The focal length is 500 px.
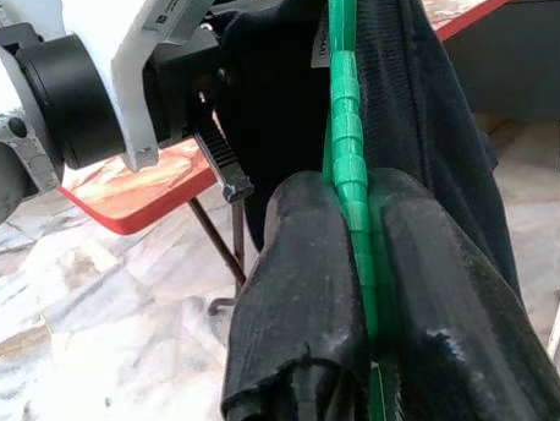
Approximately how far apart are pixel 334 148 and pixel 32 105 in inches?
4.85

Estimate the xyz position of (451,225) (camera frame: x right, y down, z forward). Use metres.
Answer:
(0.024, 0.002, 0.069)

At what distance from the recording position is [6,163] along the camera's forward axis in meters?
0.169

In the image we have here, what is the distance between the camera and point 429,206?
0.072 m

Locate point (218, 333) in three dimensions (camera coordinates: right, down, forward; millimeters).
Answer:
(-160, 324, 1297)

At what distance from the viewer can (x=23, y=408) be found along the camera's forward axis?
4.553 ft

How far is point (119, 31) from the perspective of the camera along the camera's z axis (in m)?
0.155

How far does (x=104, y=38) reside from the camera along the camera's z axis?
0.534 feet

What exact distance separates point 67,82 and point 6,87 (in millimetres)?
18

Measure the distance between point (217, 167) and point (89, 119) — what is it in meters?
0.051

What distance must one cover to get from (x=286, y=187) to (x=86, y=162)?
13.1 centimetres

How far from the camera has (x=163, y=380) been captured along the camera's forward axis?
4.060 ft

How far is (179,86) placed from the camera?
0.611 ft

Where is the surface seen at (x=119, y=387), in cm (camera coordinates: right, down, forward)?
(-41.6, 46.0, 128.8)

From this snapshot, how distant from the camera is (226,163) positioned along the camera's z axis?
0.655 feet

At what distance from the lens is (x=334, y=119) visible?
0.305ft

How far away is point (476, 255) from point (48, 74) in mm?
157

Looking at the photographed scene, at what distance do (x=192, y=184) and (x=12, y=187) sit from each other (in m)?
0.393
